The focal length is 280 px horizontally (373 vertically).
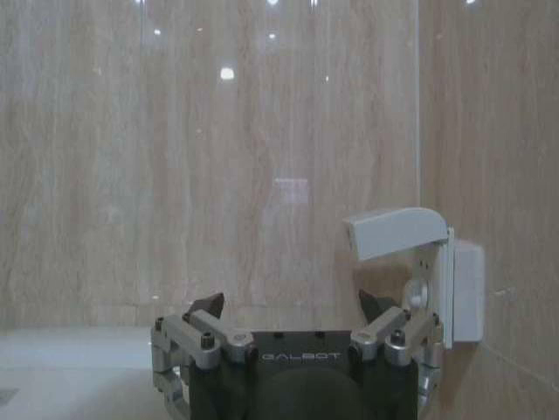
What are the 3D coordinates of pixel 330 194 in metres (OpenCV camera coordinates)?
(0.078, -0.023, 0.449)

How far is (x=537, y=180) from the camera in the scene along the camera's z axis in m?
0.270

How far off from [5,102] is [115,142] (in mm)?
188

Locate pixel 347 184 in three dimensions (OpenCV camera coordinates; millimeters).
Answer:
(104, -36, 448)

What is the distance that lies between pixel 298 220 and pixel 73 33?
42.7cm

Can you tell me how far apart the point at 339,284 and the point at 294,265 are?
75 millimetres

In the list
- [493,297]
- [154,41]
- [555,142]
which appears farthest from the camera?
[154,41]

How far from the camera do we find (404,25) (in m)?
0.446

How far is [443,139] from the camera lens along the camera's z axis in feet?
1.370

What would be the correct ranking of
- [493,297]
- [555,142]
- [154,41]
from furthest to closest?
[154,41], [493,297], [555,142]

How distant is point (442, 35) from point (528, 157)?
0.728 feet

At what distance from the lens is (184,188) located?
45.4cm

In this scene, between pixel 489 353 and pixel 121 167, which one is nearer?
pixel 489 353

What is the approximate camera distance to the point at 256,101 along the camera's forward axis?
0.446 metres

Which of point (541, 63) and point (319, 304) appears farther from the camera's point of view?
point (319, 304)

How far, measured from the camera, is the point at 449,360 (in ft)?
1.249

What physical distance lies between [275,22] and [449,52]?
0.878 feet

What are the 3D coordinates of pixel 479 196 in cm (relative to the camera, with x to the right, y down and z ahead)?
(24.4, -1.6, 34.3)

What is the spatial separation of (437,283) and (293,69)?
0.307 metres

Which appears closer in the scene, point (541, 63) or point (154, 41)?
point (541, 63)

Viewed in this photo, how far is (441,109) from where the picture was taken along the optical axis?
423mm

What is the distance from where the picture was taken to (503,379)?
1.007 feet

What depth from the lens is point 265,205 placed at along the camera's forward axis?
45.2 centimetres
